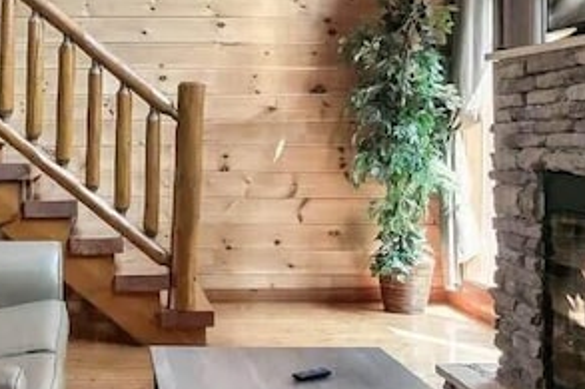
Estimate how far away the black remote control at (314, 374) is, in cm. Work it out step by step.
Opposite edges: (292, 377), (332, 372)
Physical size across the line of sight ≈ 10.7 cm
Size in the image = √((332 − 292)² + (377 − 372)²) = 40 px
Focal length ≈ 900 px
Distance = focal length × physical size ÷ size in the image = 900 × 10.7 ÷ 40 = 240.8 cm
